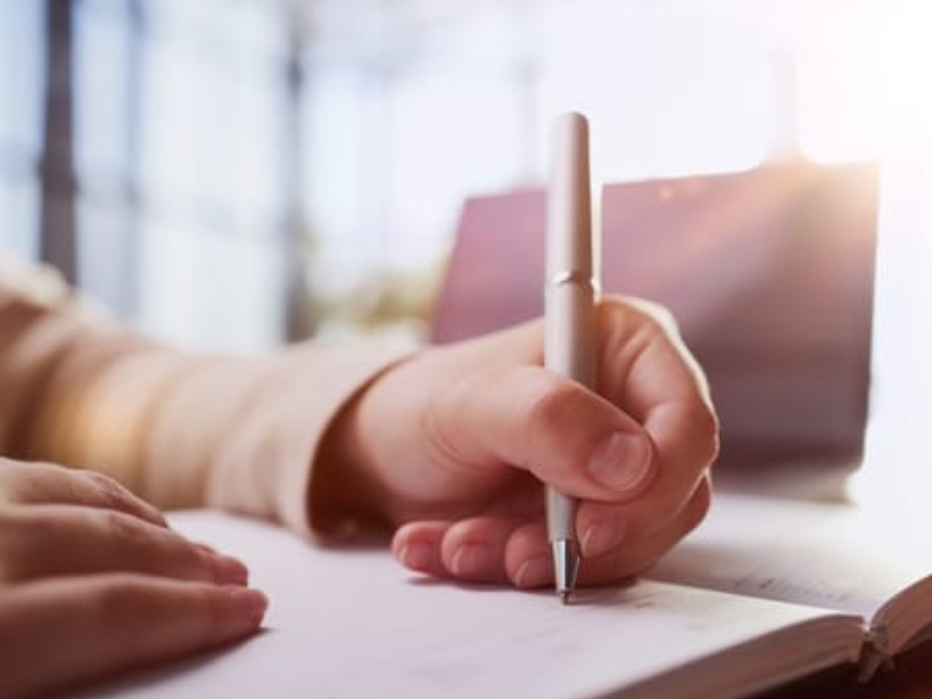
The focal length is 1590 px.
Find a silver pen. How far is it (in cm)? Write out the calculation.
Location: (570, 308)
Opposite edges: (566, 601), (574, 114)
Size in pixels = sqrt((574 - 566)**2 + (601 - 114)**2) = 487 px
Physical size ~ 14.0 cm
Depth = focal length * physical size / size in pixels = 1590 * 14.0 / 487 = 45.7 cm
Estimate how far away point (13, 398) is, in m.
0.712
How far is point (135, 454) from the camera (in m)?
0.682
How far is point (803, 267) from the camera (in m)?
0.607
